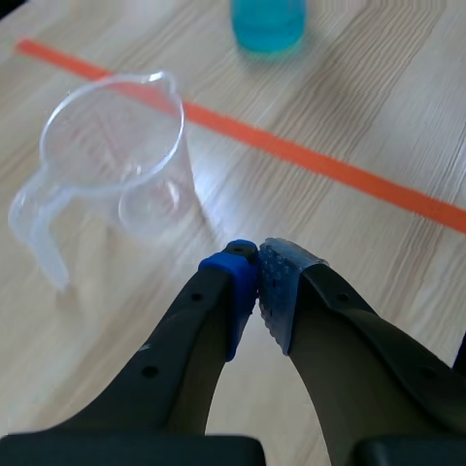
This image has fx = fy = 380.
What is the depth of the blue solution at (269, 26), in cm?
38.0
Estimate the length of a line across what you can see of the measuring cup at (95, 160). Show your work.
Real span ~ 10.6 cm
Edge pixels: (62, 102), (138, 234)
Span in pixels = sqrt((138 - 62)**2 + (234 - 102)**2) = 152 px
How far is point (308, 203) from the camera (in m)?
0.296
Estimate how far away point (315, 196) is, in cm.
29.8
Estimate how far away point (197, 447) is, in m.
0.044
